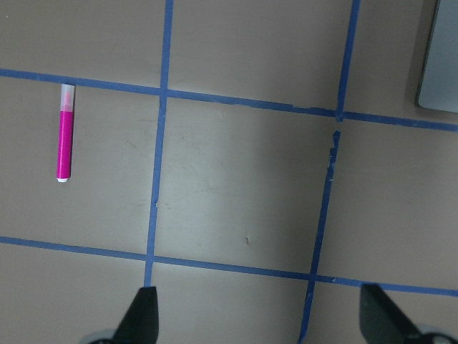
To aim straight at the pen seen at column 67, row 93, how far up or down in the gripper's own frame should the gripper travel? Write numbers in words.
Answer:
up five inches
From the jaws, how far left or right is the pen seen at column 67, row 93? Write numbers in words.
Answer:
left nine inches
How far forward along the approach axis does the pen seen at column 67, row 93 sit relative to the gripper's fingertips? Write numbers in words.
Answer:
twelve inches
